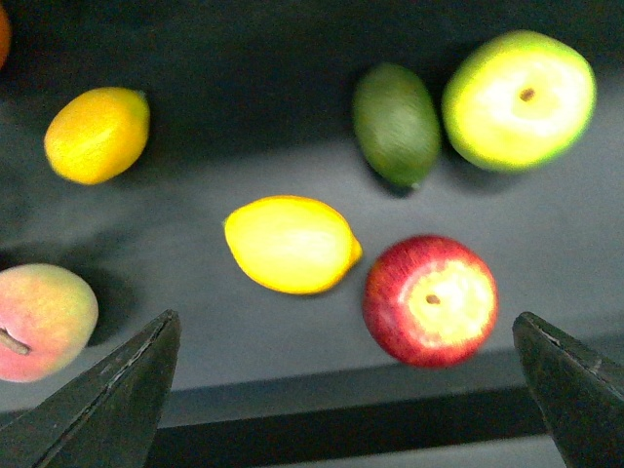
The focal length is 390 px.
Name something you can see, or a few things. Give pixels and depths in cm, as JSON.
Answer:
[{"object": "green apple", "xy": [517, 97], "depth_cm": 22.2}, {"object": "golden-orange fruit", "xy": [96, 133], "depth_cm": 27.4}, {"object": "avocado", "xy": [395, 123], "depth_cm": 24.4}, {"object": "peach", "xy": [39, 320], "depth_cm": 26.0}, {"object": "red apple", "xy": [431, 299], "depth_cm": 21.8}, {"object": "lemon", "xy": [291, 245], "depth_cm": 24.9}]

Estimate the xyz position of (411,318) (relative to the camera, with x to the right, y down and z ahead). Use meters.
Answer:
(0.056, 0.045, 0.218)

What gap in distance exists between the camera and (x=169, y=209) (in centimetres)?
31.1

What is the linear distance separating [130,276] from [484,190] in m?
0.28

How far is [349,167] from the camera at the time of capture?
0.29 m

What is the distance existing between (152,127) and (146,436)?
0.28 meters

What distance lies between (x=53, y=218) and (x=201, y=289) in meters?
0.14

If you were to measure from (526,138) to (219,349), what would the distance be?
256mm

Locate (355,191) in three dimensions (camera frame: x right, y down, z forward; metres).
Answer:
(0.032, -0.035, 0.292)

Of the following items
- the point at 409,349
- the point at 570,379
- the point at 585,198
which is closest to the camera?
the point at 570,379

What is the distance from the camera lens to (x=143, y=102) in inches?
11.98

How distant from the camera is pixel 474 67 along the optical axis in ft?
0.77

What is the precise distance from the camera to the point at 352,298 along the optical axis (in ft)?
0.95

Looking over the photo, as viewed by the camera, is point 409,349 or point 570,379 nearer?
point 570,379

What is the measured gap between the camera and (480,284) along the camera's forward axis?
0.22 metres

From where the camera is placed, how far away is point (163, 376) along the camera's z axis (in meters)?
0.09

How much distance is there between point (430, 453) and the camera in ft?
0.91

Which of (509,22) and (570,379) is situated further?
(509,22)
